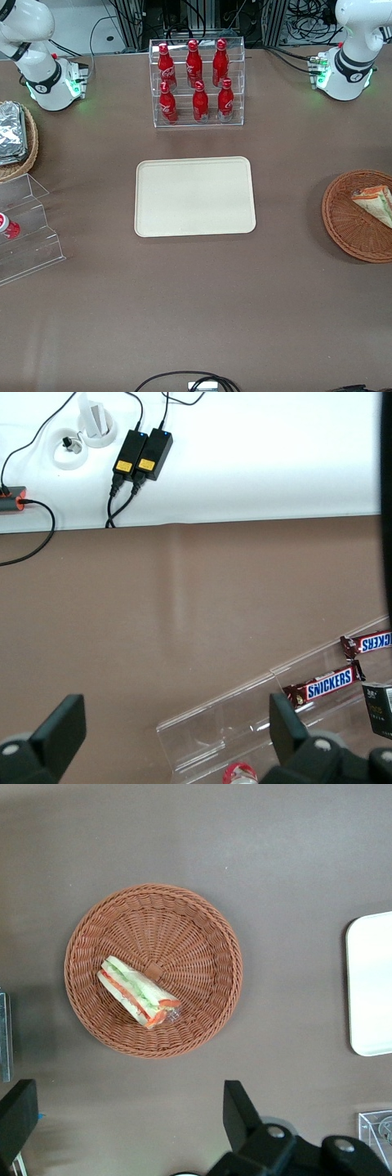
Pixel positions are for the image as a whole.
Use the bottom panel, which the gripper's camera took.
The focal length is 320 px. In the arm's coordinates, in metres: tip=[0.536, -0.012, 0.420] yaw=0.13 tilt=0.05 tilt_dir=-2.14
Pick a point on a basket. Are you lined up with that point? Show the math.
Basket: at (199, 942)
Spot straight below the gripper: (154, 967)
Gap right in the image ≈ 0.078 m
Gap up in the image ≈ 0.042 m
Image right, in the arm's axes = (cos(yaw), sin(yaw)) = (cos(0.13), sin(0.13)) = (0.992, 0.130)
Image up, in the arm's axes = (-sin(yaw), cos(yaw)) = (-0.130, 0.992)
Move = gap right × image right + gap up × image up = 0.078 × (0.992, 0.130) + 0.042 × (-0.130, 0.992) = (0.072, 0.052) m
Goal = tip + move = (0.536, -0.012) + (0.072, 0.052) = (0.608, 0.040) m
Distance to move = √(0.072² + 0.052²) = 0.089 m
Lined up (within 0.02 m)? 0.089 ≥ 0.02, so no
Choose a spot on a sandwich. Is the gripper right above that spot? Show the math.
Sandwich: at (139, 994)
Spot straight below the gripper: (154, 967)
Gap right in the image ≈ -0.022 m
Gap up in the image ≈ -0.029 m
Image right, in the arm's axes = (cos(yaw), sin(yaw)) = (cos(0.13), sin(0.13)) = (0.992, 0.130)
Image up, in the arm's axes = (-sin(yaw), cos(yaw)) = (-0.130, 0.992)
Move = gap right × image right + gap up × image up = -0.022 × (0.992, 0.130) + (-0.029) × (-0.130, 0.992) = (-0.018, -0.032) m
Goal = tip + move = (0.536, -0.012) + (-0.018, -0.032) = (0.518, -0.044) m
Distance to move = √((-0.018)² + (-0.032)²) = 0.037 m
Lined up (within 0.02 m)? 0.037 ≥ 0.02, so no
